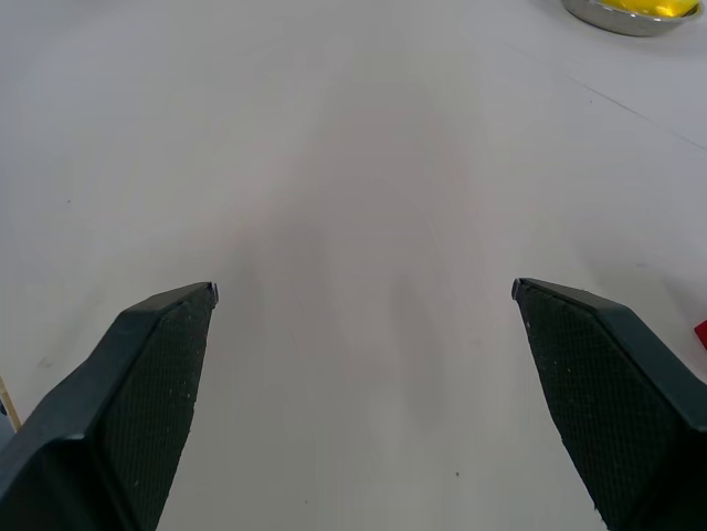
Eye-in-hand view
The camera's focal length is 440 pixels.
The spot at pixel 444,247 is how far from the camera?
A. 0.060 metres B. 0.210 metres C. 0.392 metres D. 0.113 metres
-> B
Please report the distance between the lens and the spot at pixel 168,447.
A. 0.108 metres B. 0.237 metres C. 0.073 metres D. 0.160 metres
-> C
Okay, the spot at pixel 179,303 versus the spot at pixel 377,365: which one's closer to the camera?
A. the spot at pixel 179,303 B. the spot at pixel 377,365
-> A
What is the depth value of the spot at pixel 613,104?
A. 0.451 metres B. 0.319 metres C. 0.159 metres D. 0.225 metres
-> B
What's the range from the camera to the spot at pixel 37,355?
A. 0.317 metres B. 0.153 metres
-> B
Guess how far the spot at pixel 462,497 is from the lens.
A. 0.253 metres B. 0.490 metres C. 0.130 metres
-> C
